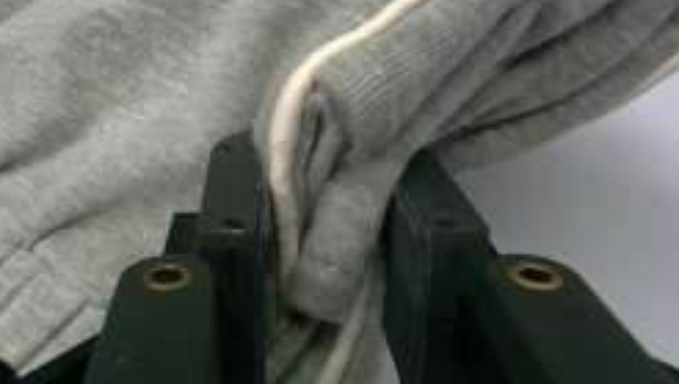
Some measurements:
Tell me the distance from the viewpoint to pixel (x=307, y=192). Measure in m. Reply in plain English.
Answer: About 0.090 m.
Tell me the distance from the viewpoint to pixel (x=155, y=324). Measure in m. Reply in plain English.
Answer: About 0.061 m.
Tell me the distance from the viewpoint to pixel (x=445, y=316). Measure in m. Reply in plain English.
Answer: About 0.080 m.
